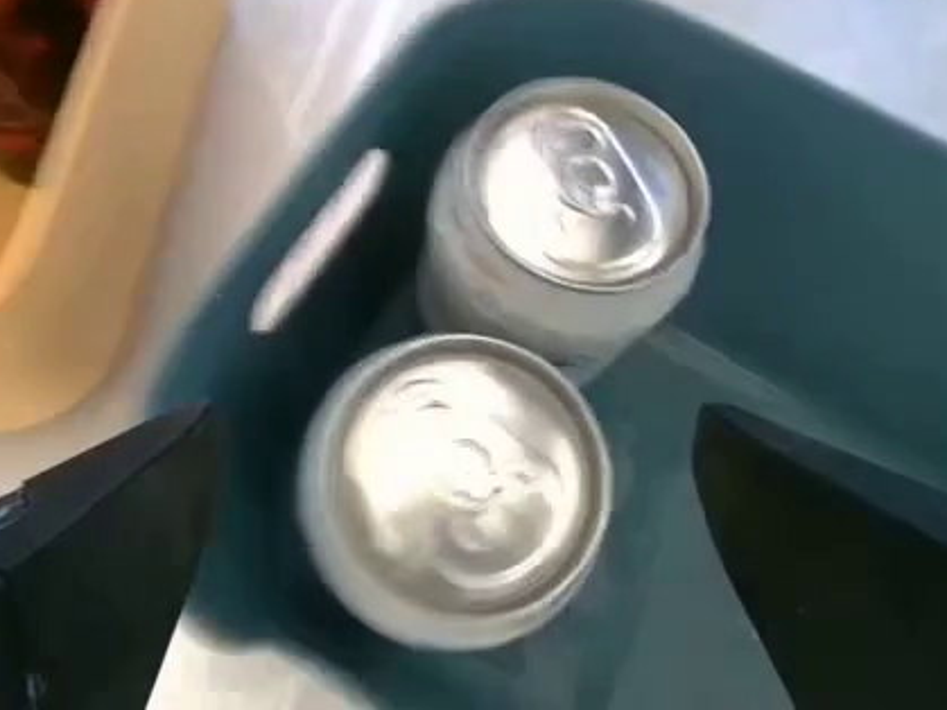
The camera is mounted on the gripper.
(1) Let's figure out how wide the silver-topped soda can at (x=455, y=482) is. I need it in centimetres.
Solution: ~5.8 cm.
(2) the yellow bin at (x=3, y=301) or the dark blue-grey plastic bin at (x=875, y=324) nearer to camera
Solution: The yellow bin.
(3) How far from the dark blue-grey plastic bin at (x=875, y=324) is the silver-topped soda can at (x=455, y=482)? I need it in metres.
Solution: ~0.175 m.
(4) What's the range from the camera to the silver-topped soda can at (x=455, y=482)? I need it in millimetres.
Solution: ~135 mm.
